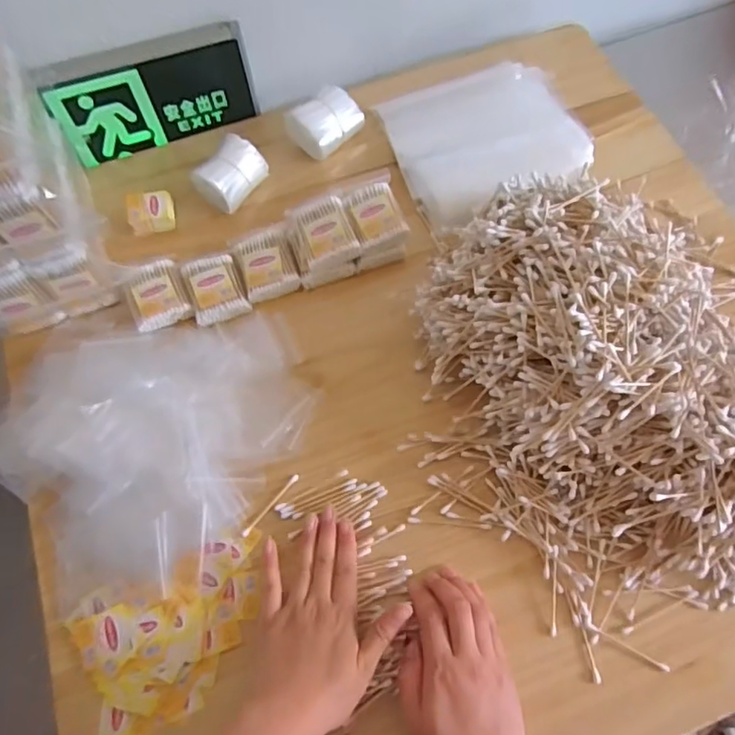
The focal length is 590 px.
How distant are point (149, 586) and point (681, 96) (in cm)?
94.4

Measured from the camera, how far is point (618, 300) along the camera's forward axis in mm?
446

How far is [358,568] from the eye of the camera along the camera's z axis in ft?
1.601

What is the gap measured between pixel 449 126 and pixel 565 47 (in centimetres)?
19.5

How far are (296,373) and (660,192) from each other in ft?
1.492

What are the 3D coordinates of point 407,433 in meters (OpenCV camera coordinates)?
(0.038, 0.063, 0.540)

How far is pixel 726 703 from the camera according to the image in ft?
1.354

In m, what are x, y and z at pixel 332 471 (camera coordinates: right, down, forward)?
(-0.031, 0.097, 0.534)

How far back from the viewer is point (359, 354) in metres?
0.581

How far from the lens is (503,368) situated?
0.505 meters

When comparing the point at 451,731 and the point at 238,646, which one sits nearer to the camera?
the point at 451,731

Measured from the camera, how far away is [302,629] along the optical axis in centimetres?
43.3

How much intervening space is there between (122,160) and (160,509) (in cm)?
44.8

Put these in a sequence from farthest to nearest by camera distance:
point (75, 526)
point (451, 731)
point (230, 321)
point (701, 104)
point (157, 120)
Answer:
point (701, 104) > point (157, 120) > point (230, 321) > point (75, 526) > point (451, 731)

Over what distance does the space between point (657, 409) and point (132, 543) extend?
17.26 inches

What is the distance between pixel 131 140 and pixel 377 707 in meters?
0.664

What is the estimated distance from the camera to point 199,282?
24.48 inches

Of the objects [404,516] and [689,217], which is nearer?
[404,516]

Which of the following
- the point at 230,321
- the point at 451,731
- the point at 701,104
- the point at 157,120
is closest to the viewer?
the point at 451,731

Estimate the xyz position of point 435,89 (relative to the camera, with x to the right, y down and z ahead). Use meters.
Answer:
(0.086, -0.334, 0.743)

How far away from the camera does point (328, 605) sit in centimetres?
44.9

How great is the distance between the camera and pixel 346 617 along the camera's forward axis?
0.441 meters

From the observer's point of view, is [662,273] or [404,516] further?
[404,516]
